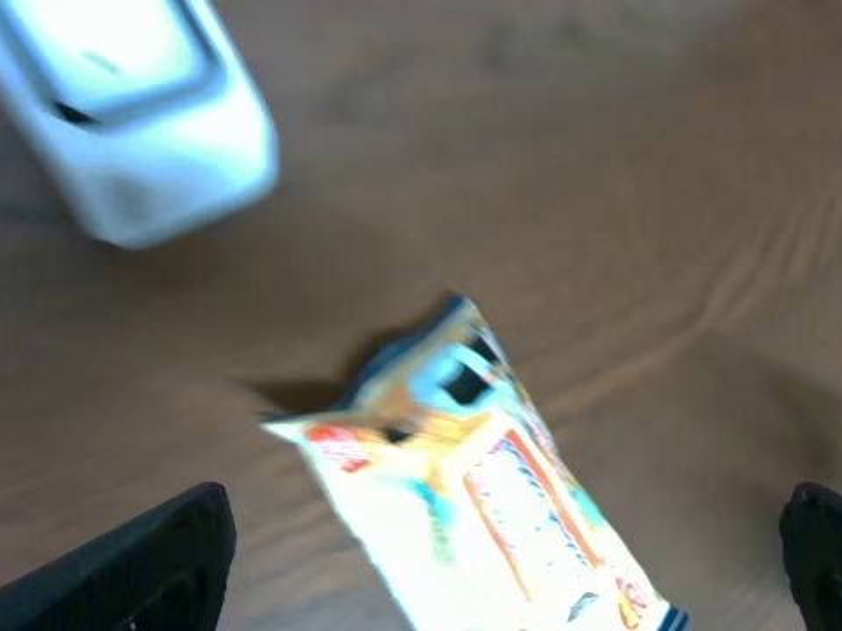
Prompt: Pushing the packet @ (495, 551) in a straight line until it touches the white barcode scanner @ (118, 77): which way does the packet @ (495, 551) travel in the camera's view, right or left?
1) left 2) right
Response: 1)

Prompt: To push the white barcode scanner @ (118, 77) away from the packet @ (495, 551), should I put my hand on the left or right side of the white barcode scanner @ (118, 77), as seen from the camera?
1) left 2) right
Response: 2)

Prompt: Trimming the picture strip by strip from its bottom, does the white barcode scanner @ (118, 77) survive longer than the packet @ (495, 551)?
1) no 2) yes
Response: 2)

